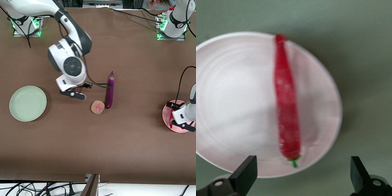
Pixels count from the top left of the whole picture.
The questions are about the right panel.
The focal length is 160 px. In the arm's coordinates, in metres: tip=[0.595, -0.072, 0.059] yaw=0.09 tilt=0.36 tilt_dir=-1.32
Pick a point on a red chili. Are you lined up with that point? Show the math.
Red chili: at (287, 102)
Going straight down, the gripper lands at: (303, 124)
Error right in the picture: about -0.016 m
Error up in the picture: about 0.048 m
Picture right, in the arm's axes = (cos(yaw), sin(yaw)) = (cos(0.09), sin(0.09)) = (0.996, 0.090)
Picture up, in the arm's axes = (-sin(yaw), cos(yaw)) = (-0.090, 0.996)
Move = error right * picture right + error up * picture up = -0.016 * (0.996, 0.090) + 0.048 * (-0.090, 0.996) = (-0.020, 0.046) m
Goal = tip + move = (0.595, -0.072) + (-0.020, 0.046) = (0.575, -0.026) m
Distance to move = sqrt((-0.020)^2 + 0.046^2) = 0.050 m
Lined up (within 0.02 m)? 0.050 >= 0.02, so no
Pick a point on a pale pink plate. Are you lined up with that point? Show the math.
Pale pink plate: at (231, 102)
Going straight down, the gripper lands at: (303, 124)
Error right in the picture: about -0.091 m
Error up in the picture: about 0.038 m
Picture right, in the arm's axes = (cos(yaw), sin(yaw)) = (cos(0.09), sin(0.09)) = (0.996, 0.090)
Picture up, in the arm's axes = (-sin(yaw), cos(yaw)) = (-0.090, 0.996)
Move = error right * picture right + error up * picture up = -0.091 * (0.996, 0.090) + 0.038 * (-0.090, 0.996) = (-0.094, 0.030) m
Goal = tip + move = (0.595, -0.072) + (-0.094, 0.030) = (0.501, -0.042) m
Distance to move = sqrt((-0.094)^2 + 0.030^2) = 0.099 m
Lined up (within 0.02 m)? 0.099 >= 0.02, so no
